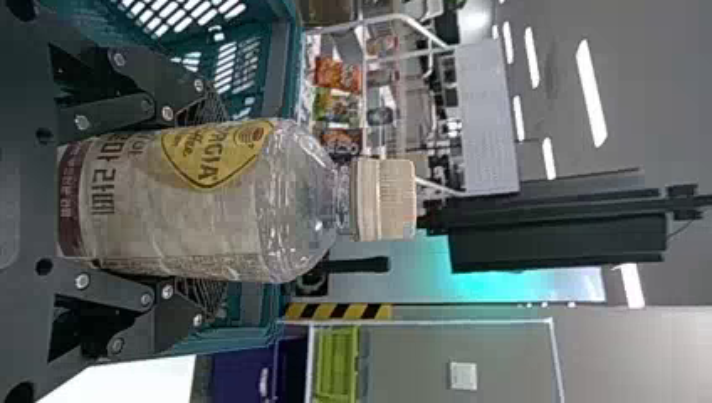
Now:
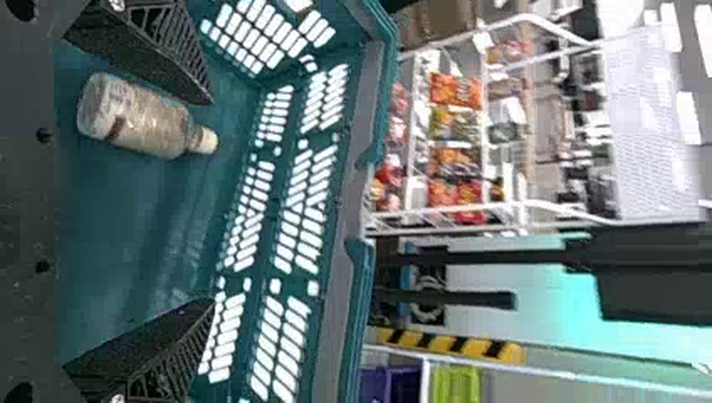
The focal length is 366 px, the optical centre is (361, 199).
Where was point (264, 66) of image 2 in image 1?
[169, 30]
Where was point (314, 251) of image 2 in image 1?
hidden
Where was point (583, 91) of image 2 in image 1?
[444, 88]
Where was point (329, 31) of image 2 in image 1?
[241, 6]
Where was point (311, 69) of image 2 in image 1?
[218, 39]
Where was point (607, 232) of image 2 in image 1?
[457, 202]
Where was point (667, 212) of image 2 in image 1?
[497, 186]
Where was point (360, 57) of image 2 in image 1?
[268, 34]
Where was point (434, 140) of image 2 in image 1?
[318, 121]
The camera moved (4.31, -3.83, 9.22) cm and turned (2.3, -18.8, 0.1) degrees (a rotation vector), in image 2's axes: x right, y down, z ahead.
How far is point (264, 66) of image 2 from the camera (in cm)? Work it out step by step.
In image 1: (169, 30)
Lens distortion: small
Corrected for the turn = (169, 30) rotated by (-2.3, 18.8, -0.1) degrees = (305, 64)
Shift in x = 305 - 264 = 41 px
Pixels from centre = 305 - 361 = -56 px
Depth = (focal length · move right - pixels from centre · move ahead) / shift = (366 · 4.31 - (-56) · 9.22) / 41 = (1577.46 - (-516.32)) / 41 = 2093.78 / 41 = 51.1 cm
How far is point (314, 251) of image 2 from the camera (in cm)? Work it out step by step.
In image 1: hidden, so can't triangulate
Estimated depth ≈ 38.6 cm
